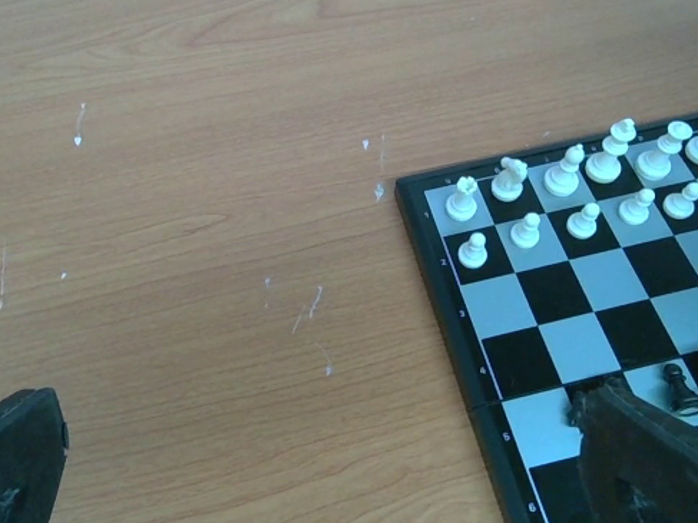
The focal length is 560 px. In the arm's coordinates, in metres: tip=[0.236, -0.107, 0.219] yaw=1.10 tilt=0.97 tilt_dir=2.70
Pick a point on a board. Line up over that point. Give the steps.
Board: pixel (562, 315)
Where the gripper would land: (343, 508)
Offset right in the image ≈ 0.118 m
Offset up in the image ≈ 0.089 m
Image right, in the arm's axes = (cos(yaw), sin(yaw)) = (cos(1.10), sin(1.10)) = (0.454, 0.891)
Image up, in the arm's axes = (-sin(yaw), cos(yaw)) = (-0.891, 0.454)
Move = offset right * image right + offset up * image up = 0.118 * (0.454, 0.891) + 0.089 * (-0.891, 0.454) = (-0.026, 0.146) m
Goal = tip + move = (0.236, -0.107) + (-0.026, 0.146) = (0.210, 0.039) m
Length of the move = sqrt((-0.026)^2 + 0.146^2) = 0.148 m
Lined up already (within 0.02 m)? 0.148 >= 0.02, so no
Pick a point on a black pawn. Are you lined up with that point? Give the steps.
Black pawn: pixel (687, 404)
Where the gripper would land: (343, 508)
Offset right in the image ≈ 0.162 m
Offset up in the image ≈ 0.040 m
Image right, in the arm's axes = (cos(yaw), sin(yaw)) = (cos(1.10), sin(1.10)) = (0.454, 0.891)
Image up, in the arm's axes = (-sin(yaw), cos(yaw)) = (-0.891, 0.454)
Move = offset right * image right + offset up * image up = 0.162 * (0.454, 0.891) + 0.040 * (-0.891, 0.454) = (0.038, 0.163) m
Goal = tip + move = (0.236, -0.107) + (0.038, 0.163) = (0.274, 0.056) m
Length of the move = sqrt(0.038^2 + 0.163^2) = 0.167 m
Lined up (within 0.02 m)? 0.167 >= 0.02, so no
